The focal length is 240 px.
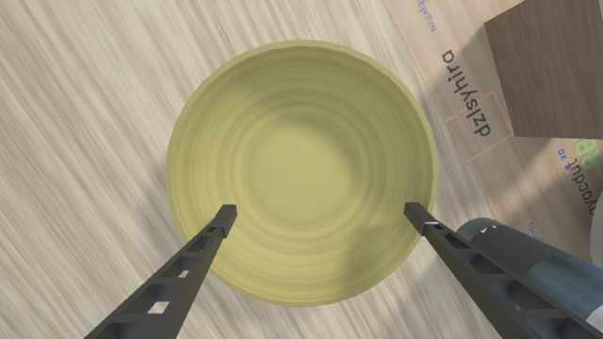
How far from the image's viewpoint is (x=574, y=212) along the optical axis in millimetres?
181

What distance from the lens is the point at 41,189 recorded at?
165 millimetres

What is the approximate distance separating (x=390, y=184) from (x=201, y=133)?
0.12 m

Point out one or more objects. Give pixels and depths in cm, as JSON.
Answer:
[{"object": "block", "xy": [551, 67], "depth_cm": 13.0}, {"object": "bottle", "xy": [542, 266], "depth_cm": 12.3}, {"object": "bowl", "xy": [302, 170], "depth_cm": 16.5}]

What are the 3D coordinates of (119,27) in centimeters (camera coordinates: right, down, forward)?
(-11.3, -8.8, 15.1)

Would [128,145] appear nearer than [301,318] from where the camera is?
Yes

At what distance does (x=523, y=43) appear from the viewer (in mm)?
139

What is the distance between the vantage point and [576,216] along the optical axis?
18.2 centimetres

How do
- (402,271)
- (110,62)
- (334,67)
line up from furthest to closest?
(402,271)
(110,62)
(334,67)

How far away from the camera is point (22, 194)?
0.17 metres

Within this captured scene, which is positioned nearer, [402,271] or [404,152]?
[404,152]

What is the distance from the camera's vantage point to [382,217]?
0.16 m

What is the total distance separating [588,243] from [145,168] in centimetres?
33.2

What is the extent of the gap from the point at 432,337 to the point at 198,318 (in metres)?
0.19

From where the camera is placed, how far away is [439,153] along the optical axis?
0.17 metres

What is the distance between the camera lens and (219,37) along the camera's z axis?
6.04 inches

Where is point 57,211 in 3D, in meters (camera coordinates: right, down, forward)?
(-0.169, 0.029, 0.168)

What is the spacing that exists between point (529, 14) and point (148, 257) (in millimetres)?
279
